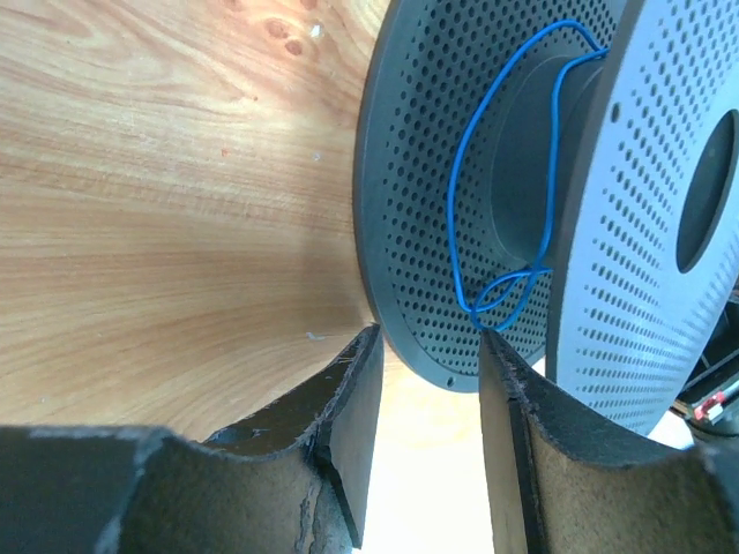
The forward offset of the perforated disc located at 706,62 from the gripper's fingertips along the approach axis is 34 millimetres.
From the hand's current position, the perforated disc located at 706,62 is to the right.
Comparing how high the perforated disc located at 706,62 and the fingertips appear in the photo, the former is higher.
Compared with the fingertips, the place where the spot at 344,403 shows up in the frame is lower.
